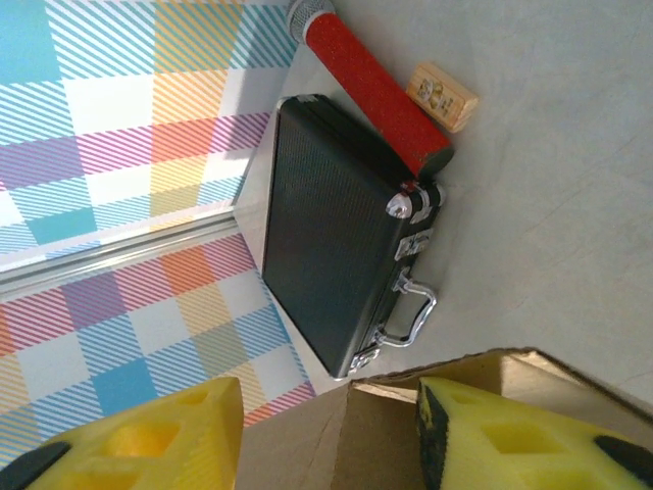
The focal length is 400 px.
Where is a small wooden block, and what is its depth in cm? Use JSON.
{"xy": [442, 95], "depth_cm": 31.6}
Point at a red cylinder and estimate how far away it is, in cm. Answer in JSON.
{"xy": [373, 87], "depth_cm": 35.0}
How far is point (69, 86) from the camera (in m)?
0.401
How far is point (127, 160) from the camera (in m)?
0.549
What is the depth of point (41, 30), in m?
0.339
